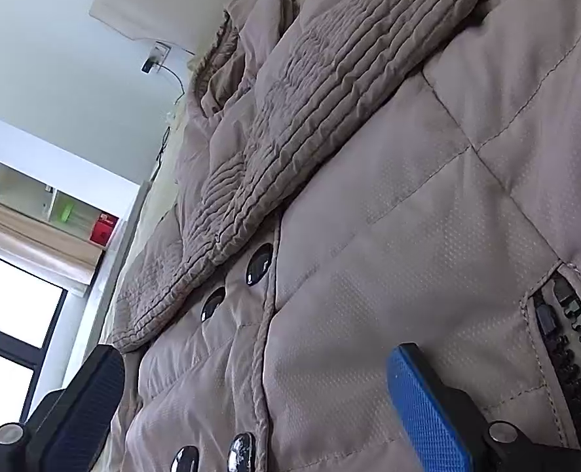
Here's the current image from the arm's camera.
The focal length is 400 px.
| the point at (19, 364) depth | 1.99 m |
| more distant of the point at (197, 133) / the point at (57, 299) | the point at (57, 299) |
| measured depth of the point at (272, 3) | 0.31 m |
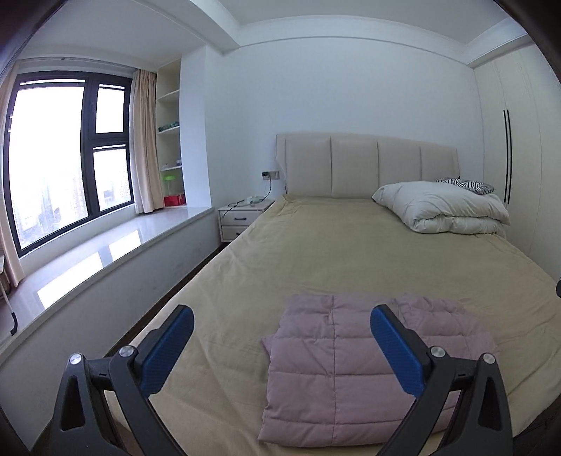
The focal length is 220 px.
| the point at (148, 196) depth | 1.95 m |
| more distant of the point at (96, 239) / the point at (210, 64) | the point at (210, 64) |
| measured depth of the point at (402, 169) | 1.67 m |
